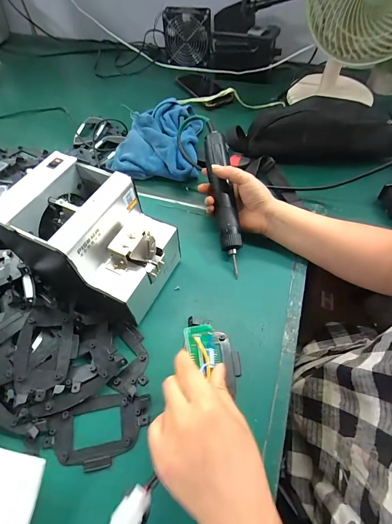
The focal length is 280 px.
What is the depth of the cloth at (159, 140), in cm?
58.0
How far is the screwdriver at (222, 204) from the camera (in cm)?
45.0
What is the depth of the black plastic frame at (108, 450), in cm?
31.9
